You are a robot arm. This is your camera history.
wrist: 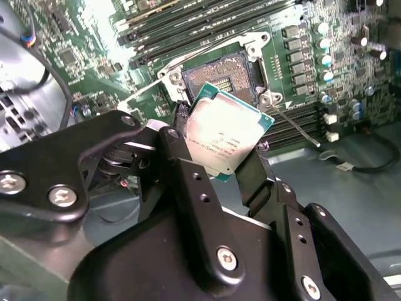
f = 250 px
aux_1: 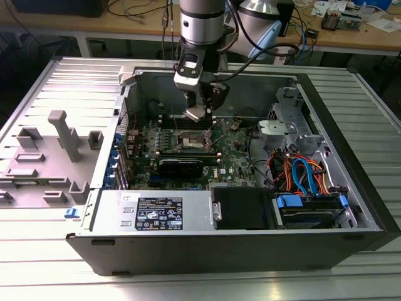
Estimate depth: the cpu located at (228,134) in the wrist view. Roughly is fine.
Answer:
About 6in.
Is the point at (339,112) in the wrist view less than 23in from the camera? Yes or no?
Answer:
Yes.
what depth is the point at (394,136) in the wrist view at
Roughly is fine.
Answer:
About 9in.
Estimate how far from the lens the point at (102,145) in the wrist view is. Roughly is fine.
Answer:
About 3in.
